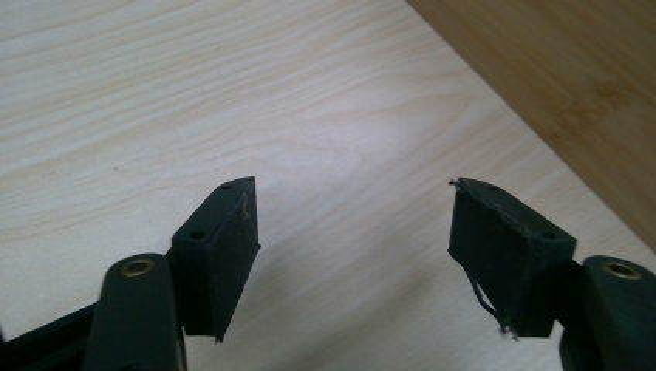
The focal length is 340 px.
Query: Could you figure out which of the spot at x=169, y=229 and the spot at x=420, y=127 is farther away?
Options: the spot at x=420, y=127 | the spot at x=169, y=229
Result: the spot at x=420, y=127
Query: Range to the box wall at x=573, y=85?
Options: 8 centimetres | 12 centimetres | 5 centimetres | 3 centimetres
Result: 12 centimetres
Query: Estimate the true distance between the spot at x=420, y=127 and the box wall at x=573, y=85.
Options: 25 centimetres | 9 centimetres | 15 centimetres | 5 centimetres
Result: 5 centimetres
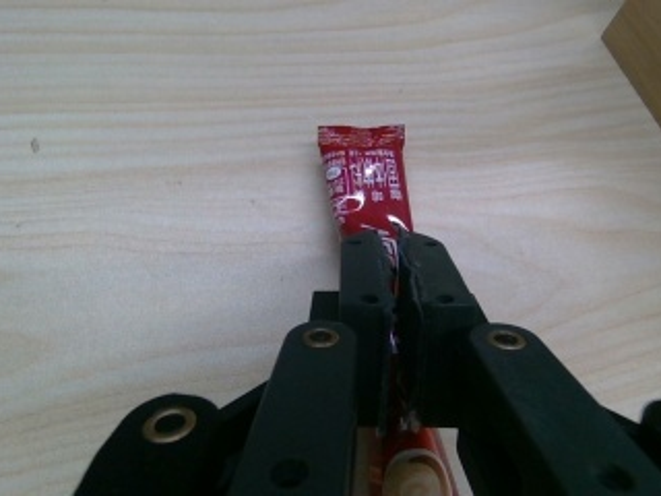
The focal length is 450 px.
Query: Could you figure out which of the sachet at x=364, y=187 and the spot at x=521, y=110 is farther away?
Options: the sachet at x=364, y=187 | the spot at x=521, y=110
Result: the spot at x=521, y=110
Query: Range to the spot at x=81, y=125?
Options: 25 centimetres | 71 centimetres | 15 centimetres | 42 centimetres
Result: 15 centimetres
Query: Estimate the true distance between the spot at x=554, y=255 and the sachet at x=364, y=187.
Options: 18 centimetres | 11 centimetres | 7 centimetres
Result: 7 centimetres
